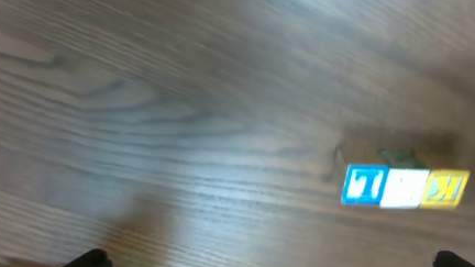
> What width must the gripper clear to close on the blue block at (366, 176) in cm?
2.9
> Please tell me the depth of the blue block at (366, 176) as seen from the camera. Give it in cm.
25.1
